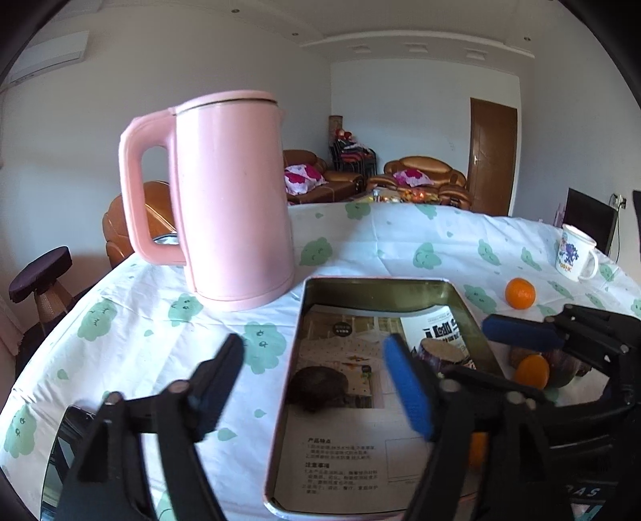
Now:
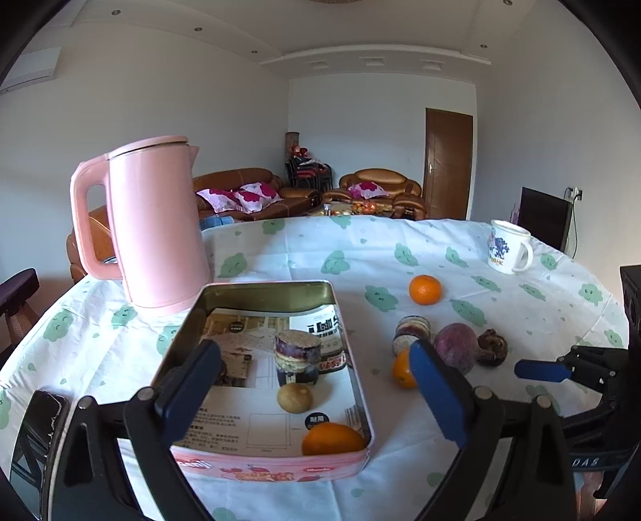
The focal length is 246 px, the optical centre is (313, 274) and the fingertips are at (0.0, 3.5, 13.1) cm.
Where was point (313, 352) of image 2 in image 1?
[461, 366]
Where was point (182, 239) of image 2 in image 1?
[268, 216]
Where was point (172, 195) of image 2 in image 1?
[259, 162]
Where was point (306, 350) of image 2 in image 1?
[457, 364]
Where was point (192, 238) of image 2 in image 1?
[279, 216]
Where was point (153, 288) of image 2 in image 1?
[229, 276]
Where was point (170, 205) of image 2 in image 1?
[258, 174]
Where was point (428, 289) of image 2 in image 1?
[527, 294]
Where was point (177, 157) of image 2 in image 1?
[266, 117]
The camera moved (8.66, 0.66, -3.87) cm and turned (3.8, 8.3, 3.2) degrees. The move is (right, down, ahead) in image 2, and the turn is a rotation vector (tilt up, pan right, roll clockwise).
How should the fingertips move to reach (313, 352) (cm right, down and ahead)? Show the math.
In image 1: (461, 366)
Lens distortion: too large to triangulate
Estimated depth ~ 18.9 cm
Right of the camera ~ 0.0 cm
Down from the camera ~ 6.2 cm
From the fingertips = (right, down, depth) - fingertips = (0.0, 6.2, 18.9) - (0.0, 3.5, 13.1) = (0.0, 2.7, 5.8) cm
Between the fingers? no
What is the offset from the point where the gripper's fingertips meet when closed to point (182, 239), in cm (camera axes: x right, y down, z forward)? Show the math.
In image 1: (268, 216)
Lens distortion: too large to triangulate
Estimated depth ~ 28.5 cm
Right of the camera ~ -17.0 cm
Down from the camera ~ -4.6 cm
From the fingertips = (right, down, depth) - fingertips = (-17.0, -4.6, 28.5) - (0.0, 3.5, 13.1) = (-17.0, -8.1, 15.4) cm
Between the fingers? no
